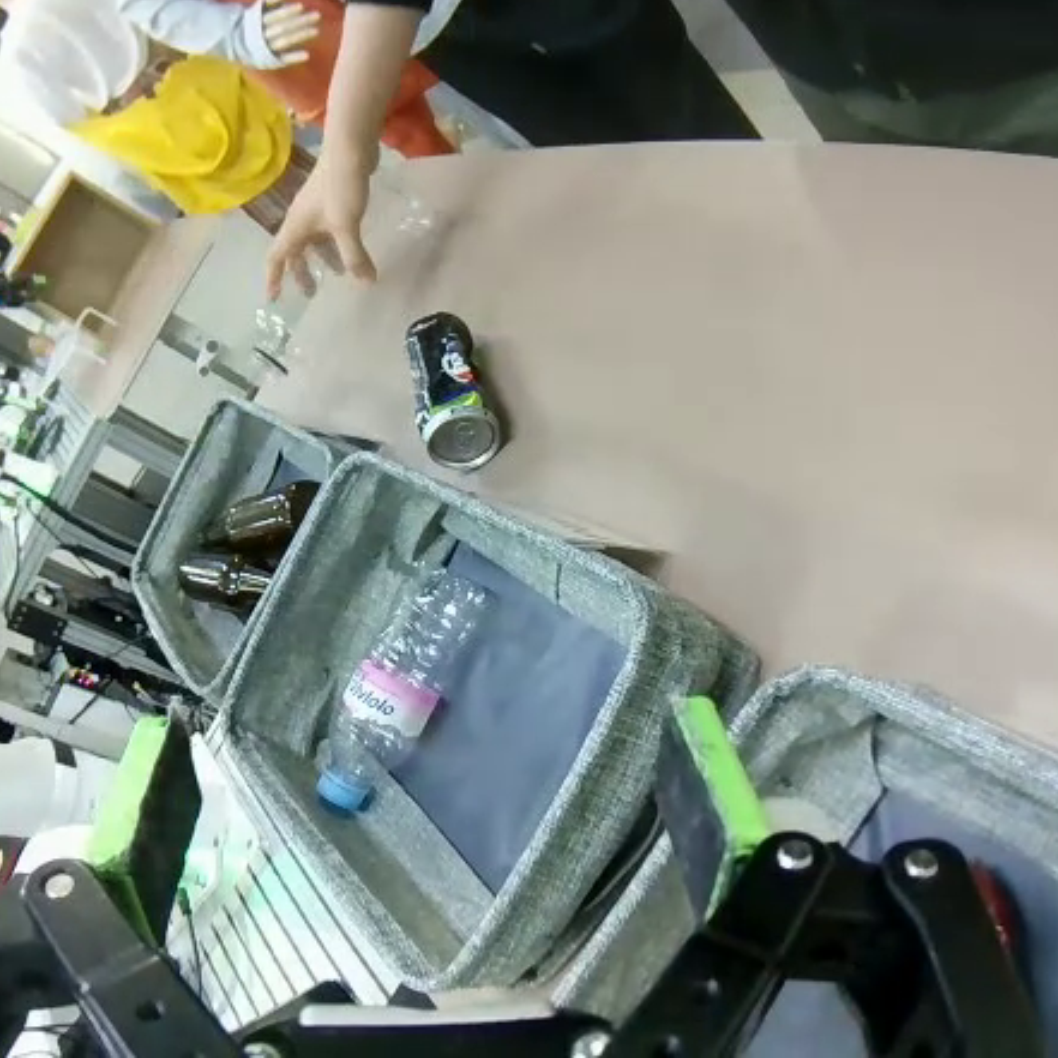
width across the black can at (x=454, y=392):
5.2 centimeters
